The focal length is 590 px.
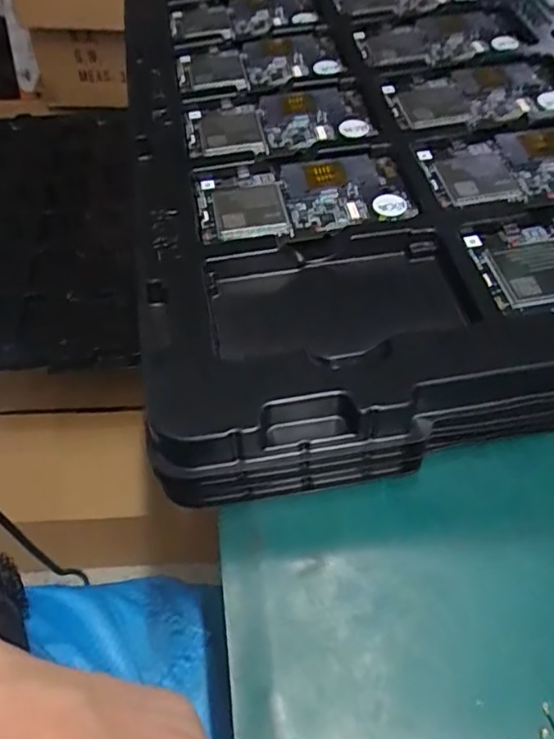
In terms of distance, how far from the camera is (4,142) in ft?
3.441

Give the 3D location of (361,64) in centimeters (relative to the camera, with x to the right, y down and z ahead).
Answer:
(6.5, -23.4, 45.2)

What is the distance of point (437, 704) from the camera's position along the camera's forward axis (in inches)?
9.14

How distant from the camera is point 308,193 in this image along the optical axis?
360 mm

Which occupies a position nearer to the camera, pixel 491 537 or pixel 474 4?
pixel 491 537

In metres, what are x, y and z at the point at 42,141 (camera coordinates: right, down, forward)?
(-0.419, -0.407, 1.054)

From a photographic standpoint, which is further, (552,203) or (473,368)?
(552,203)

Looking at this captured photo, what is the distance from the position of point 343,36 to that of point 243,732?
0.486 metres

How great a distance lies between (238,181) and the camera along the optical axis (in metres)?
0.376

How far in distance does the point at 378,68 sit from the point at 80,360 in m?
0.446

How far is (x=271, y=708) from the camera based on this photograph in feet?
0.769

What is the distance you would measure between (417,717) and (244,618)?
7.8 cm

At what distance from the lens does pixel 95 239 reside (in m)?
0.795

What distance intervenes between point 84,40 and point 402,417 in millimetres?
952

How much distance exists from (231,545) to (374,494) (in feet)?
0.238

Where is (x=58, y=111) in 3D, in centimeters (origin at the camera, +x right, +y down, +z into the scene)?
(-39.4, -46.7, 106.6)

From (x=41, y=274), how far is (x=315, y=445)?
2.004 feet

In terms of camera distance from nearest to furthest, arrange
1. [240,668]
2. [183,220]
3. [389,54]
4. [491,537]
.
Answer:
[240,668]
[491,537]
[183,220]
[389,54]

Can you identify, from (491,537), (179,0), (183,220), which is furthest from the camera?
(179,0)

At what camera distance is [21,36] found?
1608 millimetres

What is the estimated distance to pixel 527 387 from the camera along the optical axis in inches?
10.85

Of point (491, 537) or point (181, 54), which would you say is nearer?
point (491, 537)

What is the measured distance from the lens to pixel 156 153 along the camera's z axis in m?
0.398
